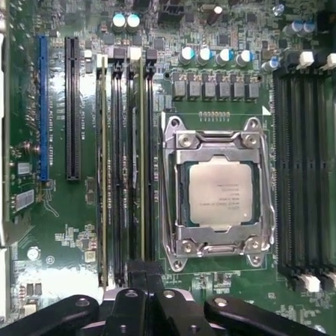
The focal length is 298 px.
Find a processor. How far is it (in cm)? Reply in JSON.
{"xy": [218, 194], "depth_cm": 19.4}
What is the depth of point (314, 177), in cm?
20.9
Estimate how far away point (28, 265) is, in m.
0.19
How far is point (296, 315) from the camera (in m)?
0.20
